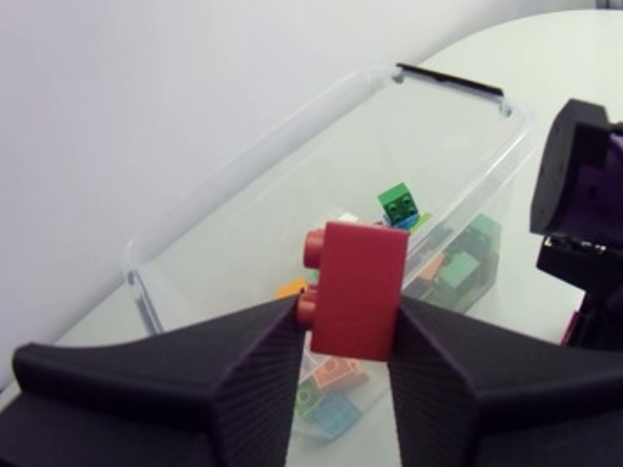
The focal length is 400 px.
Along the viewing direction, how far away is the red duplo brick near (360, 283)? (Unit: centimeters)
9.1
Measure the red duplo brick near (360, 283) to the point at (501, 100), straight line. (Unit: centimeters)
22.3
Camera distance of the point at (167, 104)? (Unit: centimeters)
49.0
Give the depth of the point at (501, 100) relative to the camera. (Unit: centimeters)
24.6
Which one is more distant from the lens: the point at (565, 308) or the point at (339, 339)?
point at (565, 308)
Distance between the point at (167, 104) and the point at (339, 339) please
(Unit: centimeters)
48.6
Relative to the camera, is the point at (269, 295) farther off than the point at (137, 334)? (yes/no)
No
